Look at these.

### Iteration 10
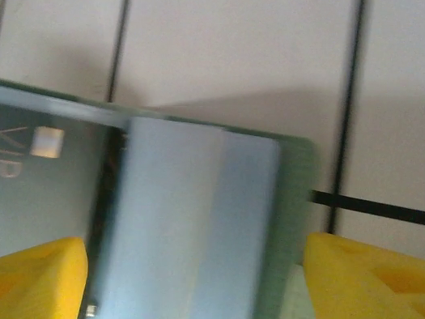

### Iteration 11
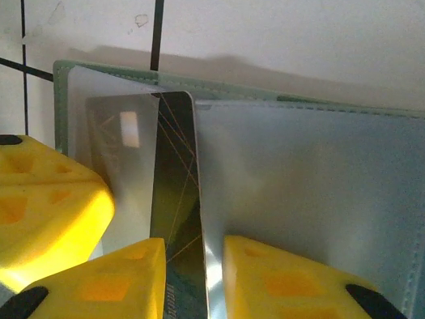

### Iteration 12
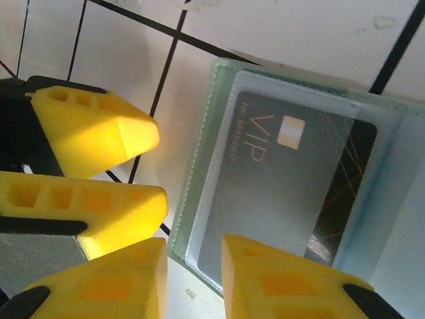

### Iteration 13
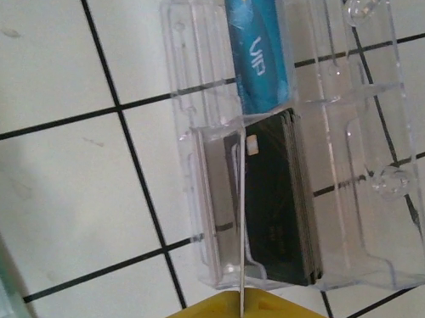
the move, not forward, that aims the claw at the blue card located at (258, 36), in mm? The gripper is lined up with the blue card located at (258, 36) once it moves 12 millimeters right and 63 millimeters up.
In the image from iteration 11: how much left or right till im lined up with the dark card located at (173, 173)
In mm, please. The lateral shift required before the jaws line up with the dark card located at (173, 173) is 6 millimeters left.
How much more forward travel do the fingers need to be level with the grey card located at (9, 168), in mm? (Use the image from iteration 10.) In the gripper's forward direction, the gap from the tips to the grey card located at (9, 168) measures 29 millimeters.
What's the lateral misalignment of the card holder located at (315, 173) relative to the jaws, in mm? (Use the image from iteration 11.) Relative to the jaws, the side-to-side position of the card holder located at (315, 173) is 28 millimeters right.
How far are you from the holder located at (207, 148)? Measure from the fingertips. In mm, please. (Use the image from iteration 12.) The holder located at (207, 148) lies roughly 66 millimeters from the fingertips.
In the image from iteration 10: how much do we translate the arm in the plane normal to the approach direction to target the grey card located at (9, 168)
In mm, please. The end effector points straight at the grey card located at (9, 168) after shifting 66 millimeters left and 10 millimeters up.
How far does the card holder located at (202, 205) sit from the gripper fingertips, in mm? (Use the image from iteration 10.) The card holder located at (202, 205) lies roughly 19 millimeters from the fingertips.
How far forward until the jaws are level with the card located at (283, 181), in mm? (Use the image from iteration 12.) Moving straight along its axis, the tool tip reaches the level of the card located at (283, 181) after 32 millimeters.
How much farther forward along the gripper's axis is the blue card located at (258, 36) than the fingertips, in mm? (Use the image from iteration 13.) Along the gripper's pointing direction, the blue card located at (258, 36) lies ahead of the fingertips by 141 millimeters.
